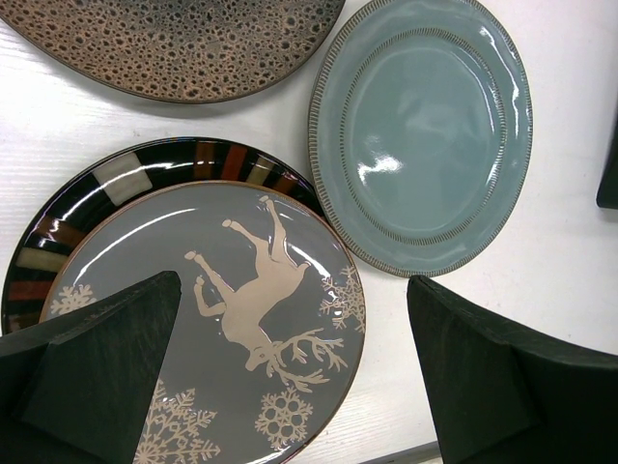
farther from camera: the dark-rimmed plate at 87,188 or the grey deer plate at 232,319?
the grey deer plate
What's the depth to the teal plate at 425,135 in millimetres?
309 mm
Relative to the camera, is the surface at 182,188 nearer than the surface at 458,438?
no
between the brown-bronze plate at 173,43 and the surface at 57,55 which is further from camera
the brown-bronze plate at 173,43
How far does the brown-bronze plate at 173,43 sit from the grey deer plate at 232,319 in millimetres?
184 mm
Say which is more distant from the camera: the surface at 464,371 or the surface at 24,103.
the surface at 24,103
